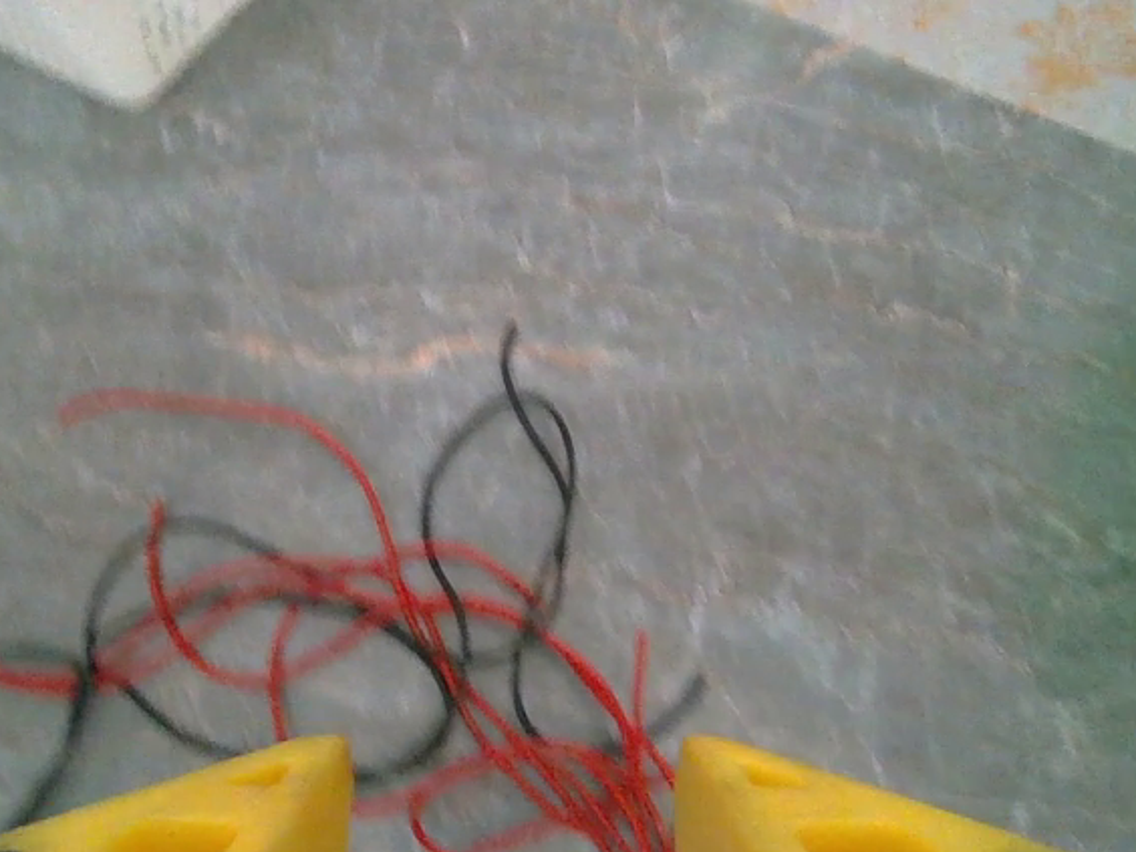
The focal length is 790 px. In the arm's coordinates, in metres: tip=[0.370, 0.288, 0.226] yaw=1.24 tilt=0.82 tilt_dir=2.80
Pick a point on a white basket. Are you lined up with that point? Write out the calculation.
White basket: pixel (117, 49)
Going straight down, the gripper lands at: (509, 779)
Error right in the image: about -0.174 m
Error up in the image: about 0.300 m
Image right, in the arm's axes = (cos(yaw), sin(yaw)) = (cos(1.24), sin(1.24)) = (0.325, 0.946)
Image up, in the arm's axes = (-sin(yaw), cos(yaw)) = (-0.946, 0.325)
Move = error right * image right + error up * image up = -0.174 * (0.325, 0.946) + 0.300 * (-0.946, 0.325) = (-0.340, -0.067) m
New position = tip + move = (0.370, 0.288) + (-0.340, -0.067) = (0.030, 0.221) m
Length of the move = sqrt((-0.340)^2 + (-0.067)^2) = 0.347 m
Lined up (within 0.02 m)? 0.347 >= 0.02, so no
